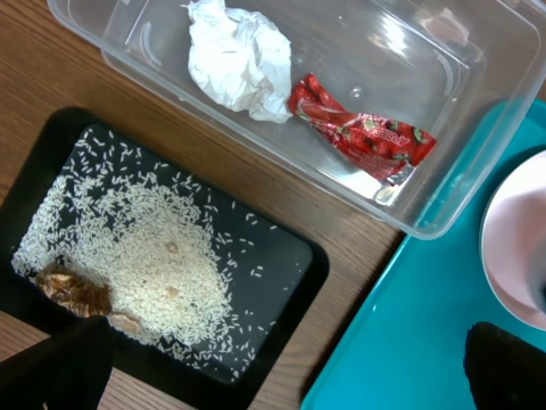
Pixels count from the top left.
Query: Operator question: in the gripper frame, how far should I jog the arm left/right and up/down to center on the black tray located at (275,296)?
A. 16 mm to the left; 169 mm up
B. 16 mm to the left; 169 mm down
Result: B
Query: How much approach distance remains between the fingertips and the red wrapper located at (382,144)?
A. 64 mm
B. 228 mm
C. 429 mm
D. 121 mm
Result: B
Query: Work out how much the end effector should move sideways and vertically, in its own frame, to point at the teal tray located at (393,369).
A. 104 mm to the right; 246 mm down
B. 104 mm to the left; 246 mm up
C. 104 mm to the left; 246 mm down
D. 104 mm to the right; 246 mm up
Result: A
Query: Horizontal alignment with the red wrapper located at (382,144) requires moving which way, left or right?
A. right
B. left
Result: A
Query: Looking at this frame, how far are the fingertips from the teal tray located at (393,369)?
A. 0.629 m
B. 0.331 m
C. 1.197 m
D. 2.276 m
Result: B
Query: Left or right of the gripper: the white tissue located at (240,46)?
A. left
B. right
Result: A
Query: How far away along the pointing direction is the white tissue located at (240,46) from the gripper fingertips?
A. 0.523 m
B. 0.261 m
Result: B
